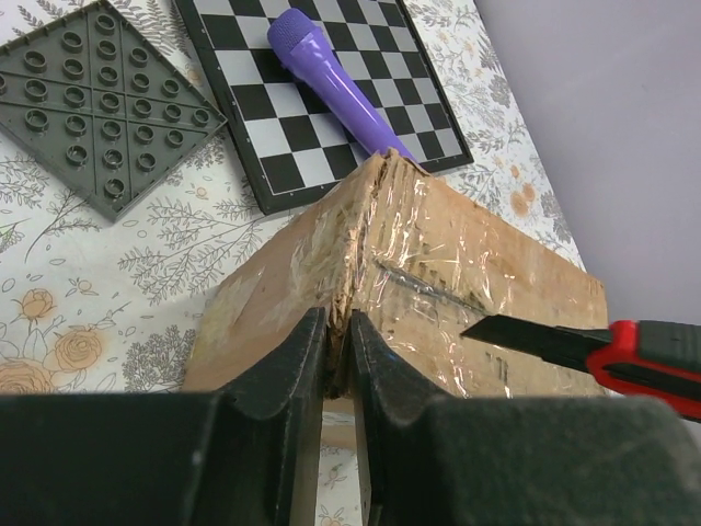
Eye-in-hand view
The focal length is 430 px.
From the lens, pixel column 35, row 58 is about 298 millimetres away.
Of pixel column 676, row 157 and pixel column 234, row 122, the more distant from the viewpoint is pixel column 676, row 157.
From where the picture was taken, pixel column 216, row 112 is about 365 millimetres away.
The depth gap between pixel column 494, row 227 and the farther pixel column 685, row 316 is 436 millimetres.
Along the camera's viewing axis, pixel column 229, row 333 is 239 millimetres out.
